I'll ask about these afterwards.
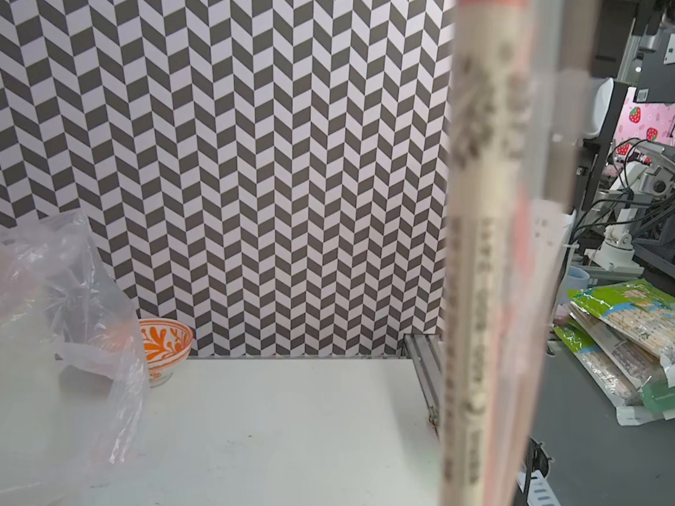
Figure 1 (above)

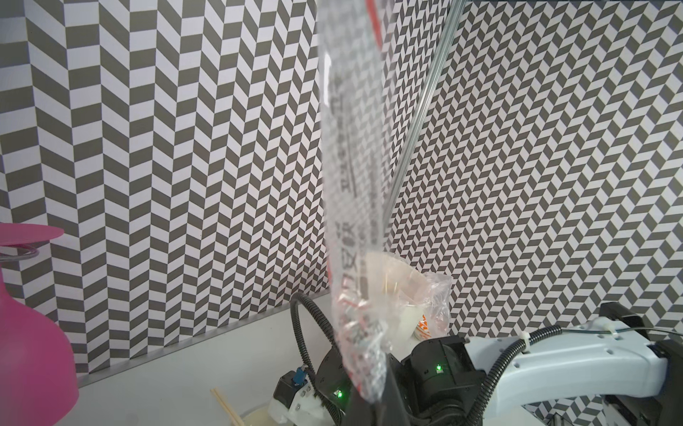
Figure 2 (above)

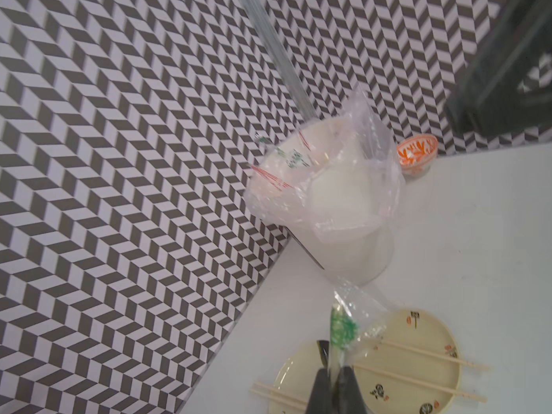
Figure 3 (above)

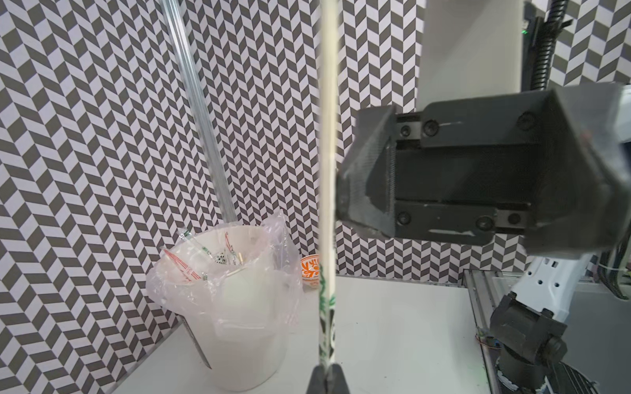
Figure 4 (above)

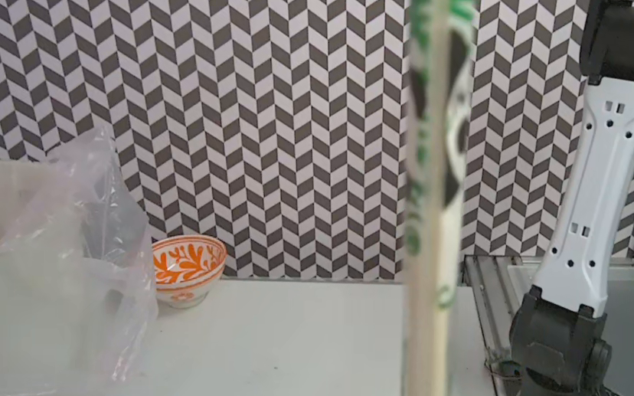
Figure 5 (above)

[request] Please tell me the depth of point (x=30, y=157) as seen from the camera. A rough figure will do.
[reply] 772 mm
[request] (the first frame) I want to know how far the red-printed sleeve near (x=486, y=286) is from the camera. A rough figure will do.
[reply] 49 mm
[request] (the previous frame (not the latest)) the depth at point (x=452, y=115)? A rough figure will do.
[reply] 136 mm
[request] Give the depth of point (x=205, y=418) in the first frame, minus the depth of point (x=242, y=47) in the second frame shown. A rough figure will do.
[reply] 191 mm
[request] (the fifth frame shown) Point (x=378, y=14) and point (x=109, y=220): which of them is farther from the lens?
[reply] Point (x=378, y=14)
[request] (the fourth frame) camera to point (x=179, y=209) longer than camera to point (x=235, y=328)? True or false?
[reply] True
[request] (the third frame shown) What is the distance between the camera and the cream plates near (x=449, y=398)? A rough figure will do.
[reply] 278 mm
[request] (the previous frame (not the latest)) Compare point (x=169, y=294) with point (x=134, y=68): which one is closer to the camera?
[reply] Point (x=169, y=294)
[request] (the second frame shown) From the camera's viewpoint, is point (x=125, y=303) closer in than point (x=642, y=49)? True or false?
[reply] True
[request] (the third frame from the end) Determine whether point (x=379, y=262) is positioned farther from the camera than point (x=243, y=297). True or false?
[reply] False
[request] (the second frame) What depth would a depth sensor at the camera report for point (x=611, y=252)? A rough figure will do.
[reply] 561 mm
